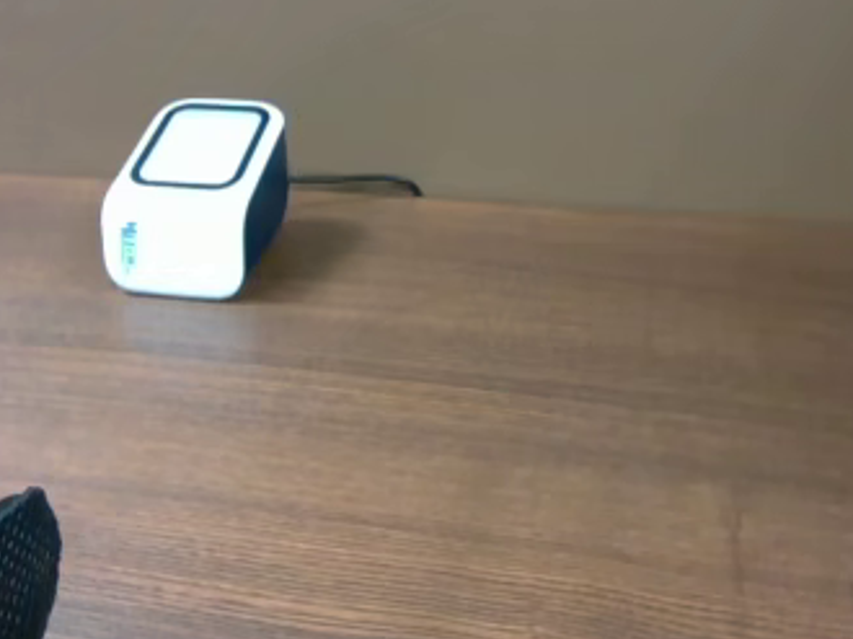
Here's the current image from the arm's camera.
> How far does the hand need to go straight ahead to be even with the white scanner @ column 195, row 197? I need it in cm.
The white scanner @ column 195, row 197 is 37.6cm ahead.
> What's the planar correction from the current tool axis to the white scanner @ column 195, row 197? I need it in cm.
You'd move 15.6cm left and 11.3cm down.
